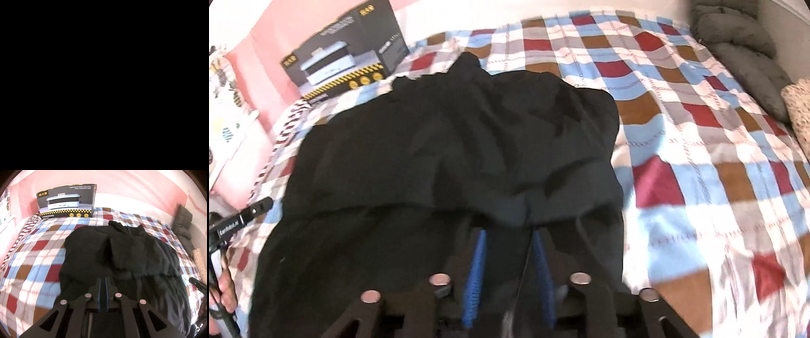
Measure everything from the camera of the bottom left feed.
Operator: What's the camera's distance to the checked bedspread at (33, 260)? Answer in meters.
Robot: Roughly 0.223 m from the viewpoint.
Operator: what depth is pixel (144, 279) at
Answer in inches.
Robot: Roughly 8.6 in from the viewpoint.
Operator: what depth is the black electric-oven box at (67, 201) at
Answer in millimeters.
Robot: It's roughly 373 mm from the lens.
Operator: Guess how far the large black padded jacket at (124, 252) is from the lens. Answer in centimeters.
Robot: Somewhere near 21.5 cm.
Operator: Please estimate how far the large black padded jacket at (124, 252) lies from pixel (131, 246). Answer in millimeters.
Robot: Estimated: 39 mm.
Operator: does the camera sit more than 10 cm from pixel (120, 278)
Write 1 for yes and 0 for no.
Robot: 1
